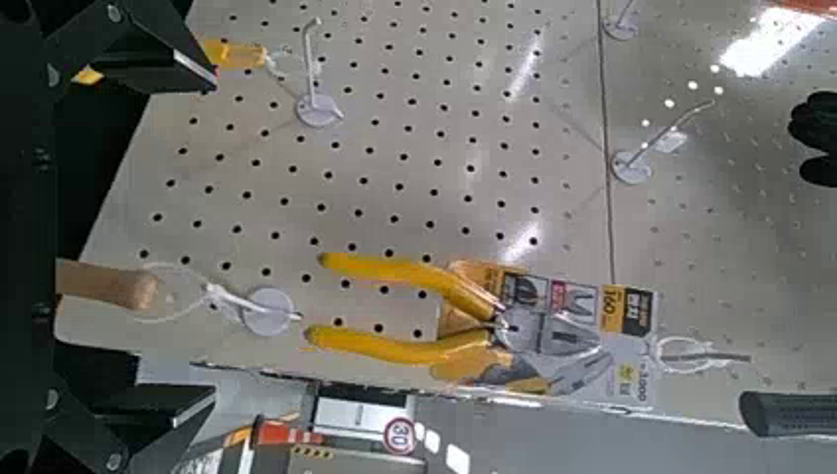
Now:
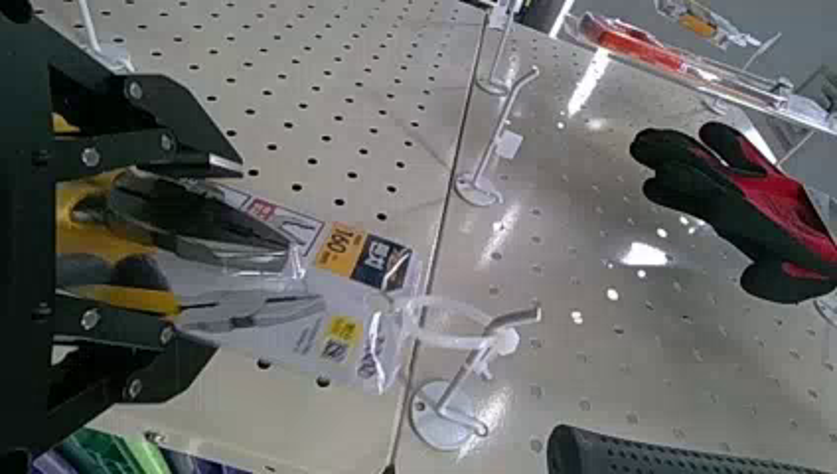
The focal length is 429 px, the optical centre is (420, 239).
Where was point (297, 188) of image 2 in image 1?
[500, 203]
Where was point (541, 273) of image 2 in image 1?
[690, 239]
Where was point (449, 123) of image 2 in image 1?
[592, 94]
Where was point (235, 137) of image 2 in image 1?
[442, 165]
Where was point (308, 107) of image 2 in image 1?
[480, 114]
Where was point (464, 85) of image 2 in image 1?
[593, 35]
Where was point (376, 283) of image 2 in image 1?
[636, 332]
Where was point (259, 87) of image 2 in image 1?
[436, 103]
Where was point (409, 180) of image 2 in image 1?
[576, 172]
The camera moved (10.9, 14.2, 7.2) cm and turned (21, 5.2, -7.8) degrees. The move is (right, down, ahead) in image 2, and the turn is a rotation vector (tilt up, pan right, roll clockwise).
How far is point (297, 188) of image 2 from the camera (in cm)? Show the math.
Same point in image 1: (500, 203)
Lens distortion: small
Corrected for the turn = (500, 203) rotated by (-21, -5.2, 7.8) degrees = (456, 372)
Shift in y = 372 - 188 = 184 px
Pixels from centre = 372 - 239 = 133 px
Depth = (focal length * move down - pixels from centre * move ahead) / shift = (429 * 14.2 - 133 * 7.2) / 184 = (6091.8 - 957.6) / 184 = 5134.2 / 184 = 27.9 cm
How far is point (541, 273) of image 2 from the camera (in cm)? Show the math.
Same point in image 1: (690, 239)
Lens distortion: small
Corrected for the turn = (690, 239) rotated by (-21, -5.2, 7.8) degrees = (645, 436)
Shift in y = 436 - 273 = 163 px
Pixels from centre = 436 - 239 = 197 px
Depth = (focal length * move down - pixels from centre * move ahead) / shift = (429 * 14.2 - 197 * 7.2) / 163 = (6091.8 - 1418.4) / 163 = 4673.4 / 163 = 28.7 cm
